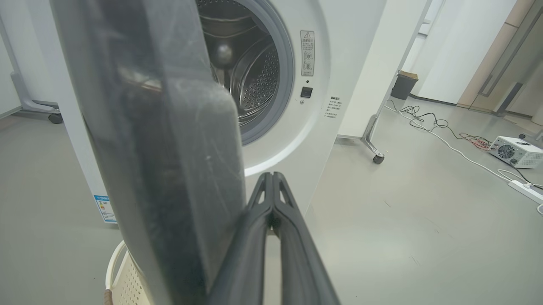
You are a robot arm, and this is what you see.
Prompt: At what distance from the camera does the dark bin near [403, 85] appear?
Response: roughly 276.9 cm

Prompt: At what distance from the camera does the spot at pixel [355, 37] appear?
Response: roughly 37.1 cm

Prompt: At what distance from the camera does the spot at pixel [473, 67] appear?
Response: roughly 277.8 cm

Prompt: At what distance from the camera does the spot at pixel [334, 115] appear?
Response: roughly 45.1 cm

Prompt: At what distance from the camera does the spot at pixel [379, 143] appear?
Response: roughly 141.5 cm

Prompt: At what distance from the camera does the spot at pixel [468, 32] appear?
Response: roughly 255.6 cm

